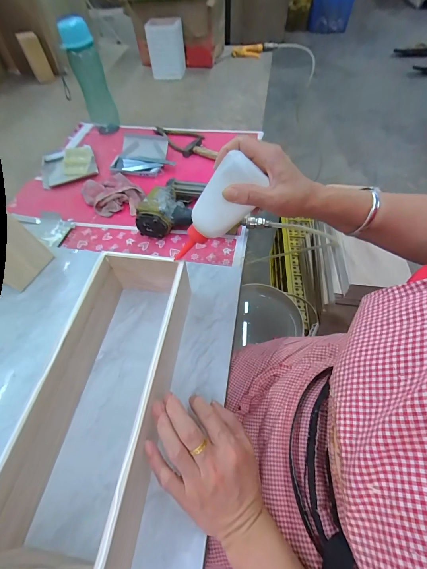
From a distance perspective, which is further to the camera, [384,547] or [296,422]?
[296,422]

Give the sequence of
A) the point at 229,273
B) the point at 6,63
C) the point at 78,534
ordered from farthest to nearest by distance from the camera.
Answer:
1. the point at 6,63
2. the point at 229,273
3. the point at 78,534

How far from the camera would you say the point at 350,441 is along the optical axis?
180mm

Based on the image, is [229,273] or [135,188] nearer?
[229,273]

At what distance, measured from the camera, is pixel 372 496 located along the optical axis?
0.161 m

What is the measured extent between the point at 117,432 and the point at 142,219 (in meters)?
0.348

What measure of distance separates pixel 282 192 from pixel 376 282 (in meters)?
0.364

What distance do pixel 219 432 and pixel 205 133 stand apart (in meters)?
0.778

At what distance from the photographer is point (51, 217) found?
1.890 ft

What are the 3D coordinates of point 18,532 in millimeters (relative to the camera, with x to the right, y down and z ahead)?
(-201, 256, 271)

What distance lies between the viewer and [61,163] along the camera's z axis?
0.691 meters

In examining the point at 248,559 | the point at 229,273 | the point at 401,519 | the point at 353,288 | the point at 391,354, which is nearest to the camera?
the point at 401,519

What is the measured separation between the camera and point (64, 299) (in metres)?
0.452

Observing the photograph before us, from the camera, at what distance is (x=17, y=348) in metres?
0.402

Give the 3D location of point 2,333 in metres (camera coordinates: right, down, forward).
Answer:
(-0.330, 0.078, 0.413)

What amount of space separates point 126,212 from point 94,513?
20.26 inches

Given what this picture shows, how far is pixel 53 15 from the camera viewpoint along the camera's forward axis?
985mm

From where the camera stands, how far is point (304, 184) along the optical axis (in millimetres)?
309

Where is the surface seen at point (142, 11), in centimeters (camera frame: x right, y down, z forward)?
(-25.1, -97.3, 93.8)

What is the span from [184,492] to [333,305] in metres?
0.512

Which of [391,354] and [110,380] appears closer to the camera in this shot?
[391,354]

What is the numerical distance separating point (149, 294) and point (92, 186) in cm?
35.2

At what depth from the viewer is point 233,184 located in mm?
301
